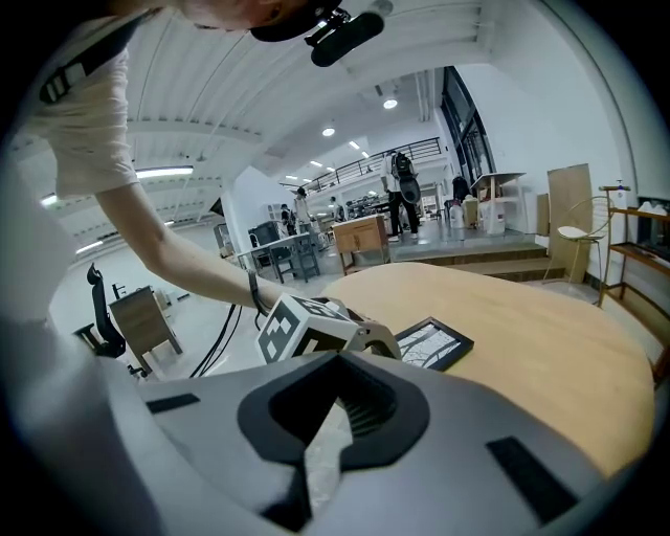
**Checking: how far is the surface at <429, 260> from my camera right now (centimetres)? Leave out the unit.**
157.5

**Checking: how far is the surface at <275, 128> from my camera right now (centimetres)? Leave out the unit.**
205.7

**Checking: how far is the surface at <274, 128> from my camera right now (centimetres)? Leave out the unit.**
205.9

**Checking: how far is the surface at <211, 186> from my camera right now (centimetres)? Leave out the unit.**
310.7

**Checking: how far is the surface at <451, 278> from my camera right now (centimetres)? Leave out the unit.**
48.8

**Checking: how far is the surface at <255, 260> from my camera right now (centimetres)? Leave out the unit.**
334.4

